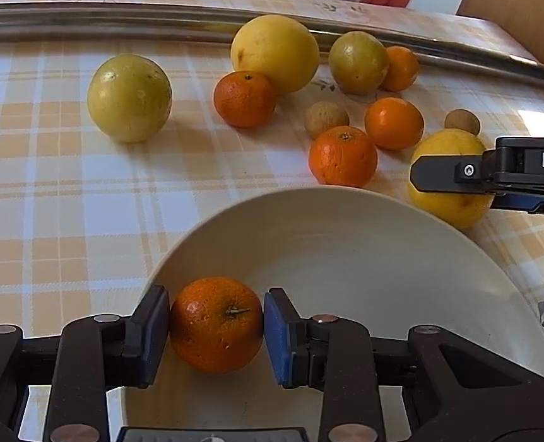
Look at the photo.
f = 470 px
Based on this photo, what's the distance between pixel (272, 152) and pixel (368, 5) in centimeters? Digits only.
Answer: 34.5
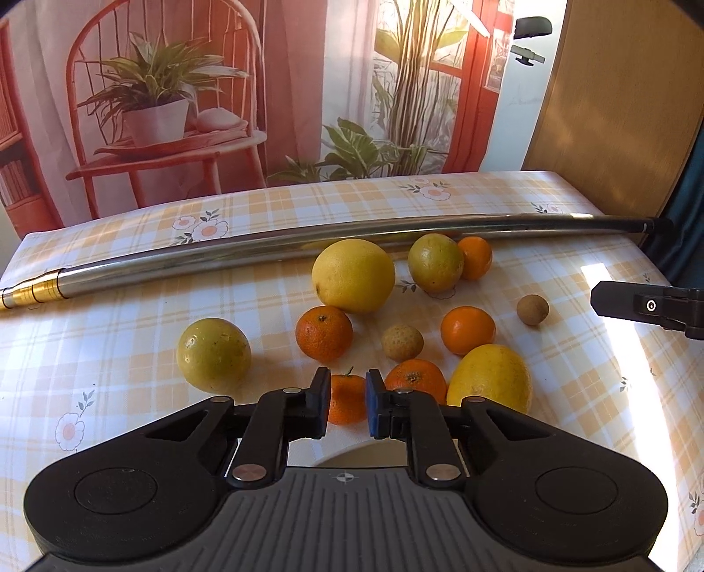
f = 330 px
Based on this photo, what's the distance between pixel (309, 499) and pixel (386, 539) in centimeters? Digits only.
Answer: 1.7
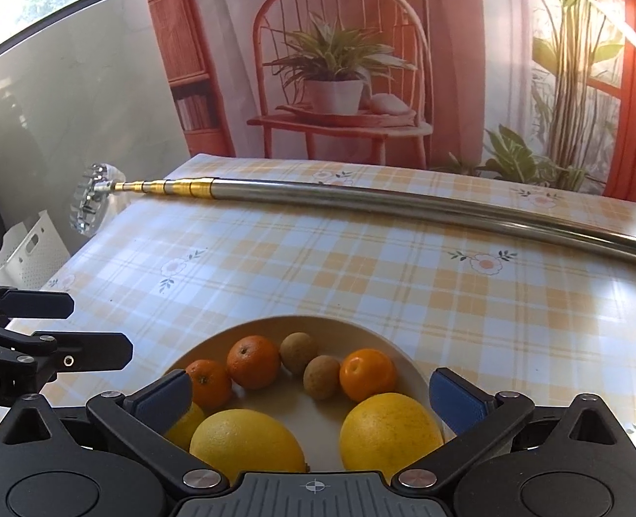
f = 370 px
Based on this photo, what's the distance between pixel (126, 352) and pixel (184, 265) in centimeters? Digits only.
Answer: 23.4
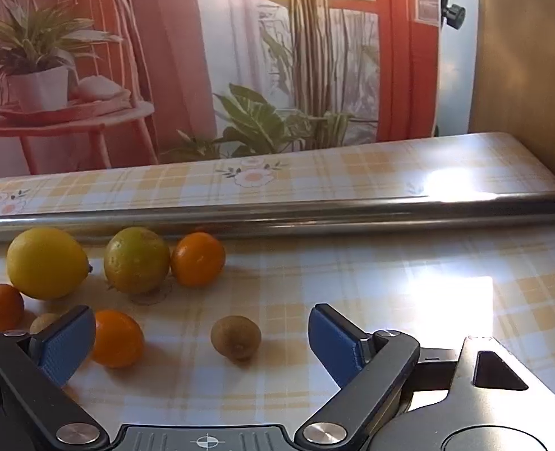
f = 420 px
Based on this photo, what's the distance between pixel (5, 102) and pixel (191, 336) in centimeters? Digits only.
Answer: 73.5
